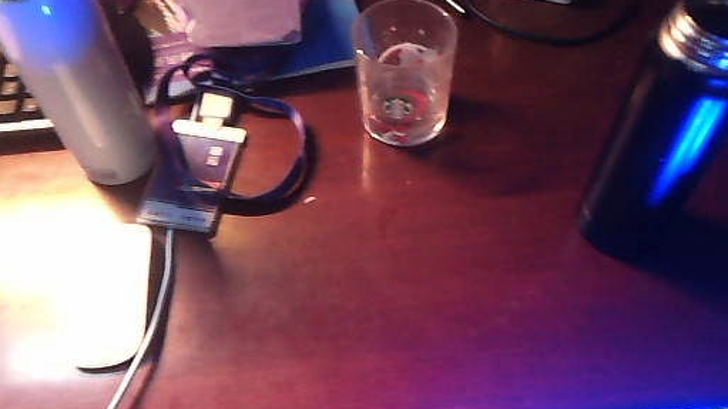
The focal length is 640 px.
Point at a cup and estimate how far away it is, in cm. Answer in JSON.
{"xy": [405, 37], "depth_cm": 51.9}
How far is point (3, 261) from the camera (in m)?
0.484
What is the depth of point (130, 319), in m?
0.449
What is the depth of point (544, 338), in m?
0.446
